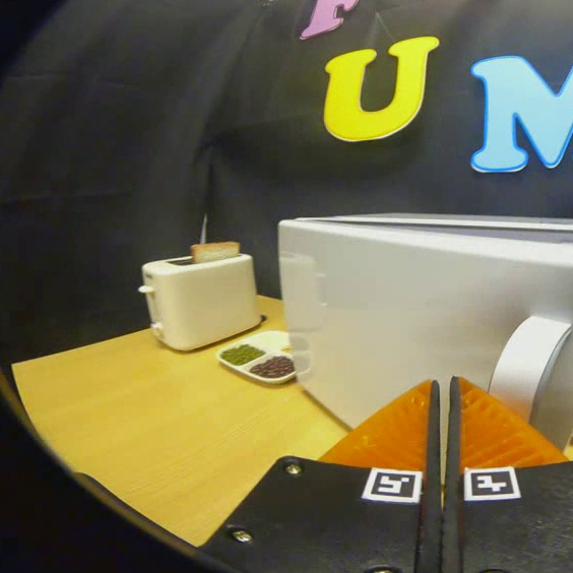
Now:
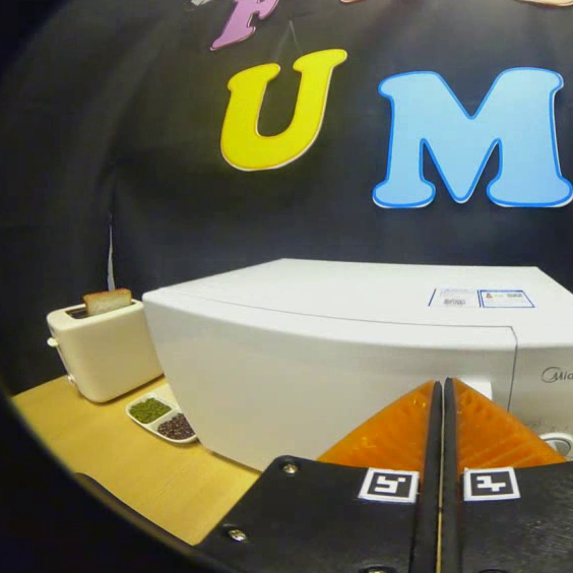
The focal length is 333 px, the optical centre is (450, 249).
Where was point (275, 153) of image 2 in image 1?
[380, 126]
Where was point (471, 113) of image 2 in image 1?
[556, 91]
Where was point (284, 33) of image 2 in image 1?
[373, 23]
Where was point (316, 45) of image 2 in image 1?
[408, 33]
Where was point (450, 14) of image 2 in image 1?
[526, 6]
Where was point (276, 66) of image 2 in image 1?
[372, 51]
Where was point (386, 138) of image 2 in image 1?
[482, 112]
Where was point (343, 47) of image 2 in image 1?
[434, 35]
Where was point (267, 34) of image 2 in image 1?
[356, 24]
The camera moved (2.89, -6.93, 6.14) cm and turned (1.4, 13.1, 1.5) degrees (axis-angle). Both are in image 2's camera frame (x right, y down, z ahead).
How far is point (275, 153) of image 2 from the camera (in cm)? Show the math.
Match in image 1: (380, 126)
Lens distortion: too large to triangulate
Estimated depth ≈ 56.7 cm
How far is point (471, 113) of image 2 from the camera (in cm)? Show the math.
Match in image 1: (556, 91)
Lens distortion: too large to triangulate
Estimated depth ≈ 53.2 cm
